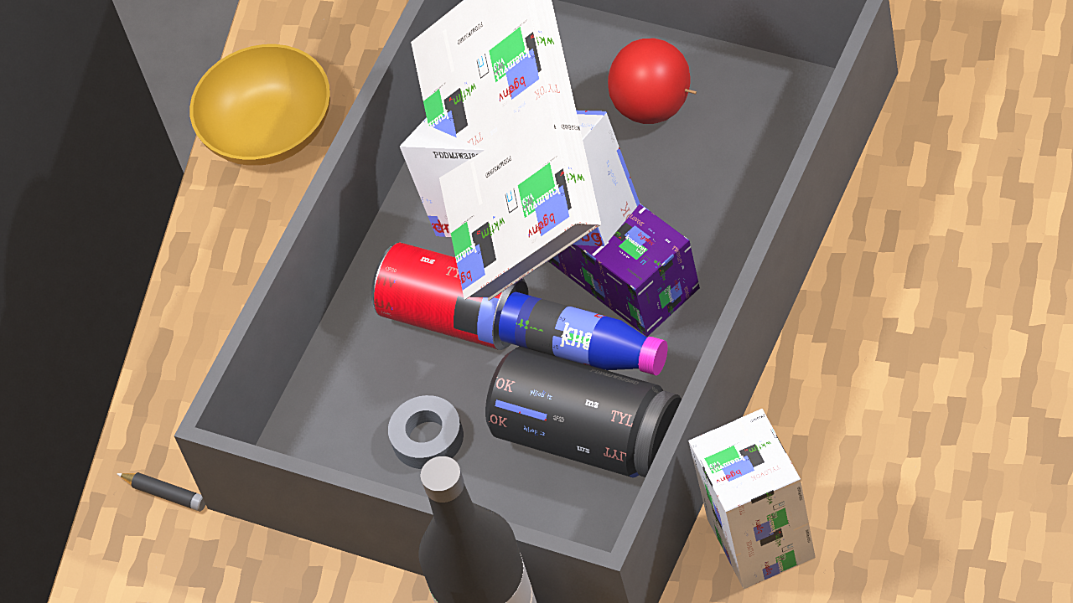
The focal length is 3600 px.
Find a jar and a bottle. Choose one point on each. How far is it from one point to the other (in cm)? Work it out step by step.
Jar: pixel (578, 411), depth: about 295.1 cm
Bottle: pixel (578, 335), depth: about 296.8 cm
Offset in the image plane: about 6.2 cm
Depth offset = 296.8 - 295.1 = 1.7 cm
Total distance = sqrt(offset in the image plane^2 + depth offset^2) = sqrt(6.2^2 + 1.7^2) = 6.4 cm
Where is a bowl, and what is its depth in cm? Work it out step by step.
Location: (261, 104)
Opposite edges: (190, 105), (329, 105)
Size in pixels = 329 - 190 = 139 px
Real size: about 12.5 cm
Depth = focal length * real size / size in pixels = 3600 * 12.5 / 139 = 323.7 cm
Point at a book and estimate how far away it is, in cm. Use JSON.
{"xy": [520, 131], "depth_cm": 294.9}
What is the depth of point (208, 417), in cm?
297.1
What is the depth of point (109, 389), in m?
3.739
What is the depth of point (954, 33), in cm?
320.0
